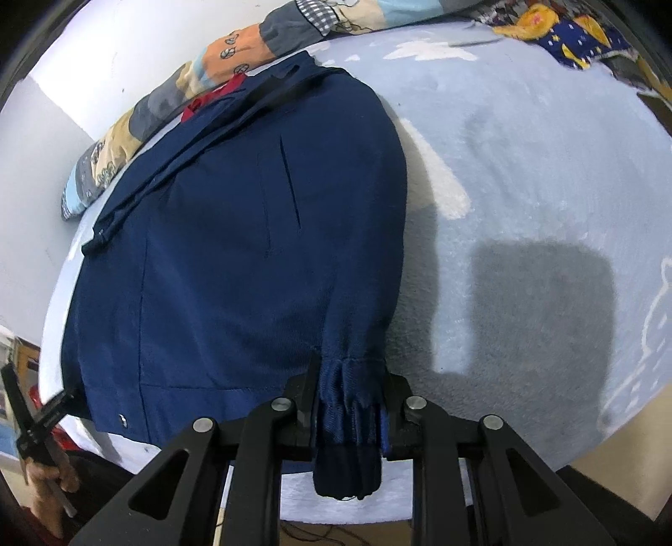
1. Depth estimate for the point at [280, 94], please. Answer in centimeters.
23.2 centimeters
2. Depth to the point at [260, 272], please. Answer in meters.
0.158 meters
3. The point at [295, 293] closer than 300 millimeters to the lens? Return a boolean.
True
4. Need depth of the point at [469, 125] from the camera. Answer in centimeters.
14.7 centimeters
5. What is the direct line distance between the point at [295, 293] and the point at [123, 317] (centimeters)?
20.8 centimeters
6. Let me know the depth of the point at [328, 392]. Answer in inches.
3.4 inches
